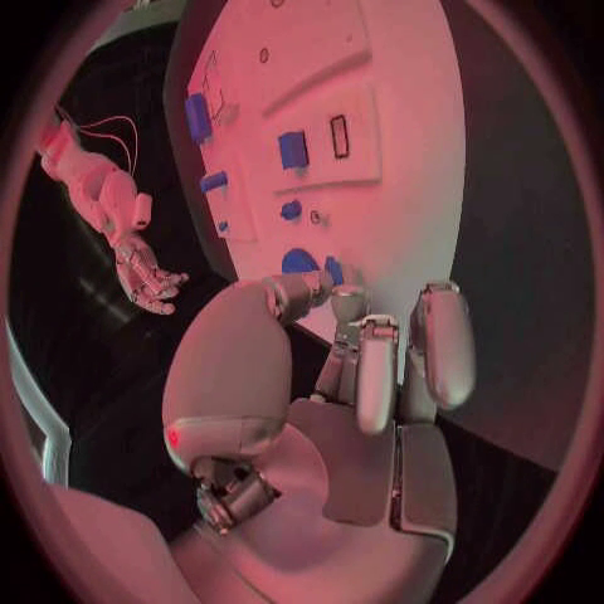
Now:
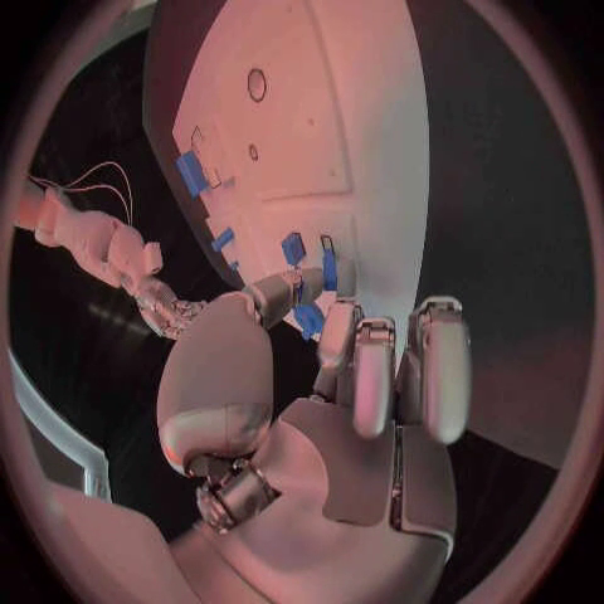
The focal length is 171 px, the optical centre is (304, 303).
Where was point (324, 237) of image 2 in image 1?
[334, 119]
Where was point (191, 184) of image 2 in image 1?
[193, 125]
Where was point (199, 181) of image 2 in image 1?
[201, 120]
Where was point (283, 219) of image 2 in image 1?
[285, 126]
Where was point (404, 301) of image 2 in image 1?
[448, 208]
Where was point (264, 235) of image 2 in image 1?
[260, 166]
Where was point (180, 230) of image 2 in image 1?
[177, 207]
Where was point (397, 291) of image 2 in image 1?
[436, 192]
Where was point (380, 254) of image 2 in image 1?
[411, 133]
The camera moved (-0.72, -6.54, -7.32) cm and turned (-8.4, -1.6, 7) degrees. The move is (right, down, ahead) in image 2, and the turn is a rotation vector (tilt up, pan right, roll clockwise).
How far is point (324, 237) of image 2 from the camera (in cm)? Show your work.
In image 1: (334, 119)
Lens distortion: too large to triangulate
Depth ≈ 14.6 cm
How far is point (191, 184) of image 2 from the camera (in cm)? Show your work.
In image 1: (193, 125)
Lens distortion: too large to triangulate
Depth ≈ 21.5 cm
